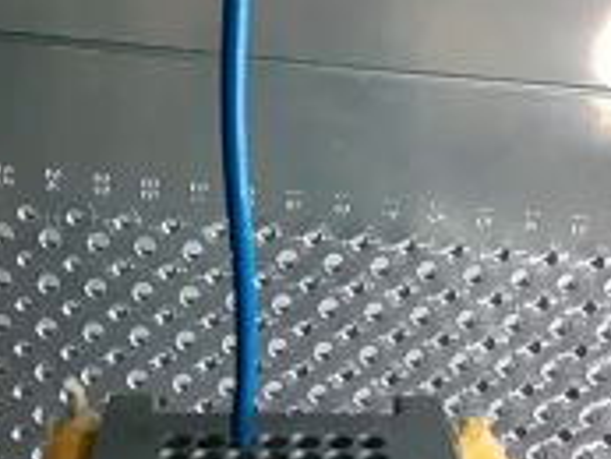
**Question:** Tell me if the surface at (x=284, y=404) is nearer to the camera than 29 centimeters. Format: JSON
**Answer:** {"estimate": false}

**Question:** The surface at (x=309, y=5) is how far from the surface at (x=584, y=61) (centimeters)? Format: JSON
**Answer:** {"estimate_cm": 11.2}

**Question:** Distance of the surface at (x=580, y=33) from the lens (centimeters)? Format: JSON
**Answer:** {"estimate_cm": 43.3}

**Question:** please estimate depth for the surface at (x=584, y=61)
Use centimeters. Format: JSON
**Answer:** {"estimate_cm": 43.5}

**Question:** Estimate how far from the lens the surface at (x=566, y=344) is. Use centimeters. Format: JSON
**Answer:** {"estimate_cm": 46.4}

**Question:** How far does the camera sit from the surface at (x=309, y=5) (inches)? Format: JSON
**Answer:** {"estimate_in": 16.7}

